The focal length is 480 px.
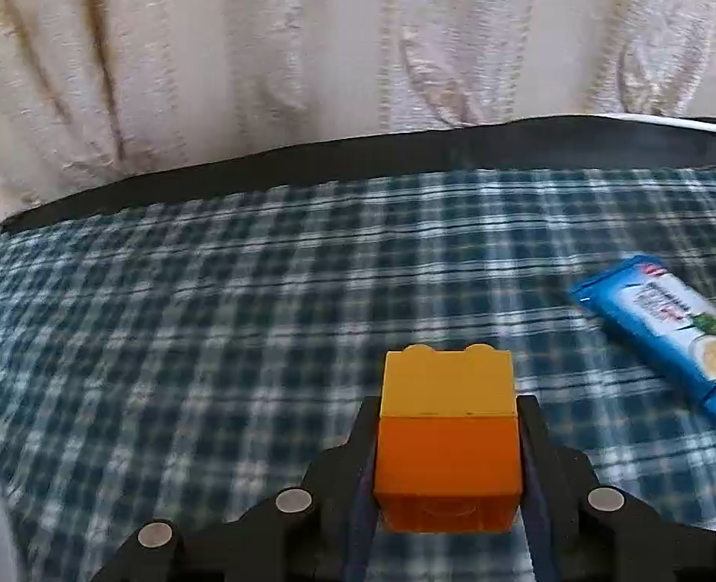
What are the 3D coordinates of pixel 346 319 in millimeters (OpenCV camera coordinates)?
(-6, 14, 244)

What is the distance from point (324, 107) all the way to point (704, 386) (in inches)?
12.82

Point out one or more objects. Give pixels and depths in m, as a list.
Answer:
- blue packet (673,330): 0.171 m

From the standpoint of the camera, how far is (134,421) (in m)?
0.22

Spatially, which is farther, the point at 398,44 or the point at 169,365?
the point at 398,44

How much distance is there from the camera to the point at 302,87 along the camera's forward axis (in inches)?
13.44

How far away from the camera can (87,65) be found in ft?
1.03

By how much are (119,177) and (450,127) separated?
12.31 inches

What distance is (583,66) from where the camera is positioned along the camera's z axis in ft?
1.01

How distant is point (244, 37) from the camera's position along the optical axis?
30.5 centimetres

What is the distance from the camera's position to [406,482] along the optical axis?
0.298ft

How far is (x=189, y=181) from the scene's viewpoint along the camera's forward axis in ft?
1.28

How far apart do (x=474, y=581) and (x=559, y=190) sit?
0.810ft

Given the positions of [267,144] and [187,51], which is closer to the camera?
[187,51]

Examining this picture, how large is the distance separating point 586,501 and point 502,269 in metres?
0.19

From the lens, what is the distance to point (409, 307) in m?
0.24

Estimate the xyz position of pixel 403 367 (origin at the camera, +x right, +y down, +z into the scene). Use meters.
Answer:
(0.011, 0.018, 0.111)

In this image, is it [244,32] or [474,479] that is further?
[244,32]
